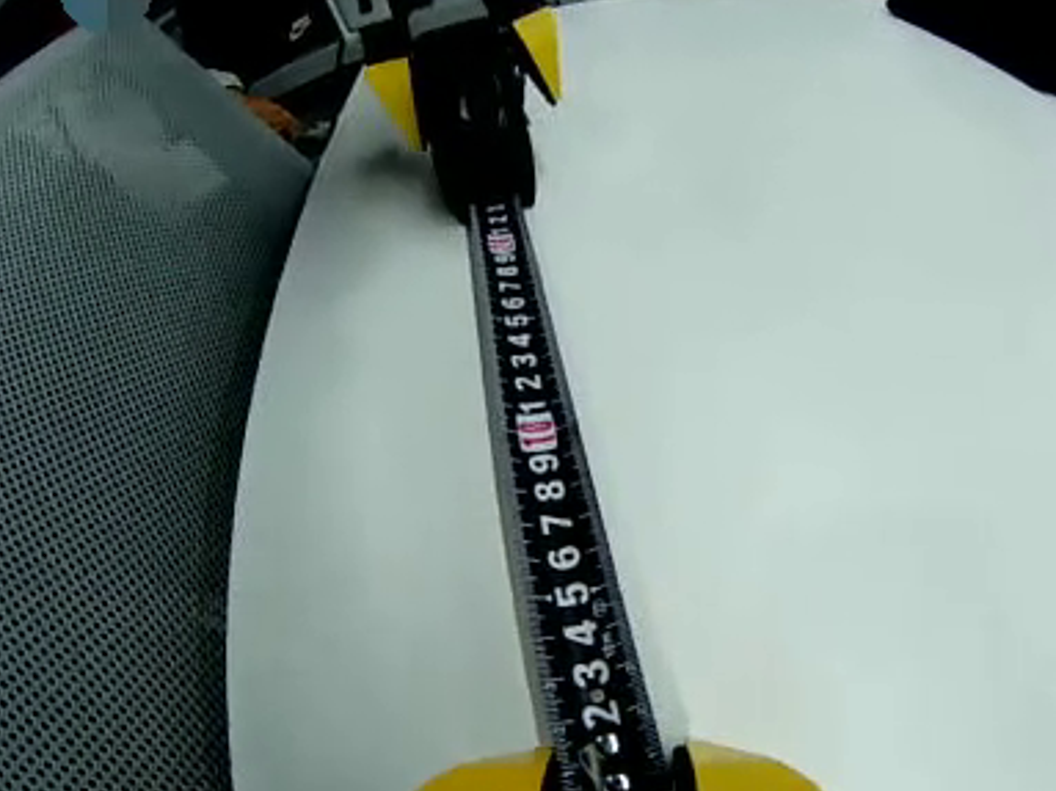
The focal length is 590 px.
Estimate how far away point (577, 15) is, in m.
0.441
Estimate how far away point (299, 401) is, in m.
0.202
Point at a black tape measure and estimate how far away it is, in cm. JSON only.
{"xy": [583, 654], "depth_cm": 13.1}
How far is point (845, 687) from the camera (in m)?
0.132
